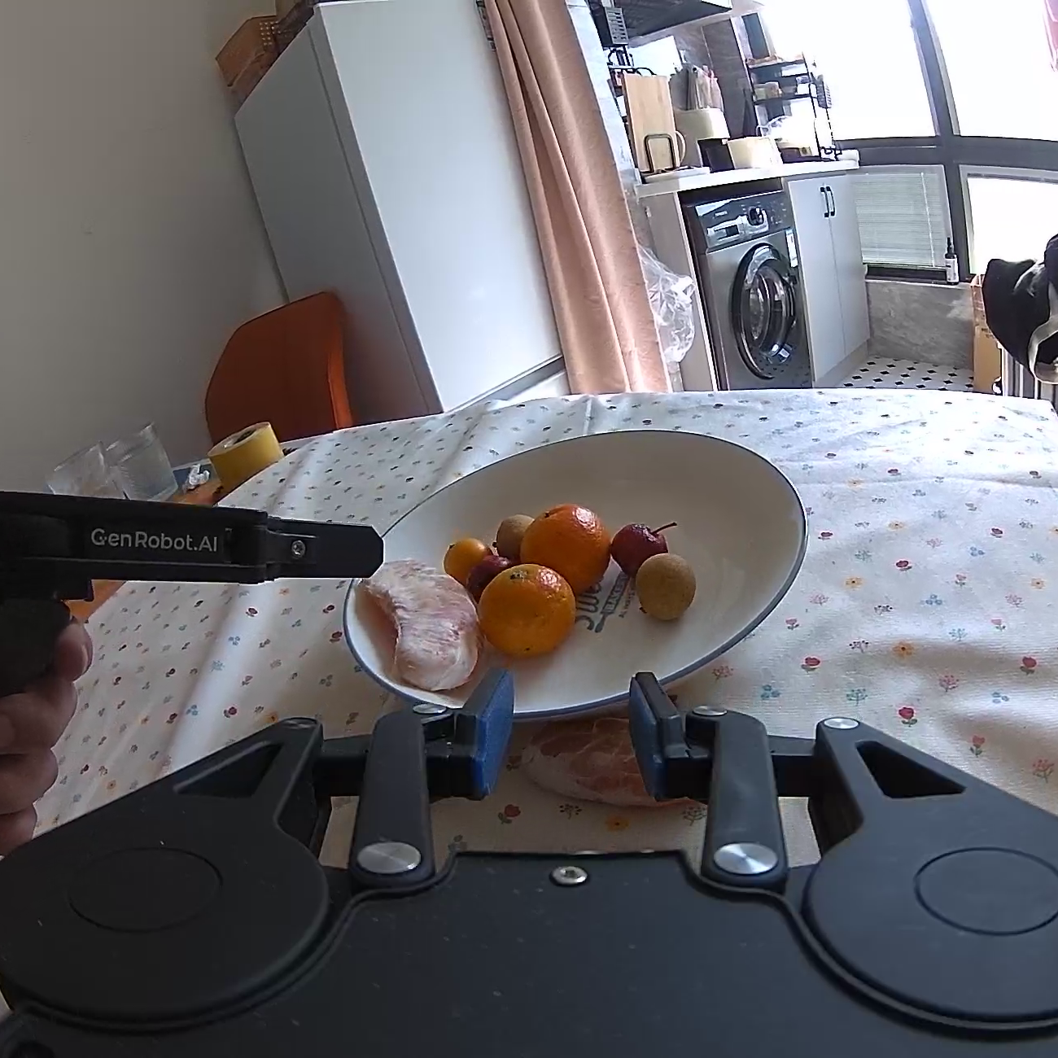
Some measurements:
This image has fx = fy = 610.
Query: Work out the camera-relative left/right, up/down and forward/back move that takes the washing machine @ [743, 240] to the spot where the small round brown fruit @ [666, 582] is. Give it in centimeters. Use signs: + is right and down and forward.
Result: (-48.2, 90.1, -135.4)
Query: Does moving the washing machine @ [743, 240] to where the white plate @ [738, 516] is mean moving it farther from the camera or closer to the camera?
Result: closer
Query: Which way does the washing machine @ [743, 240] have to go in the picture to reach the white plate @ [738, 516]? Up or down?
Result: down
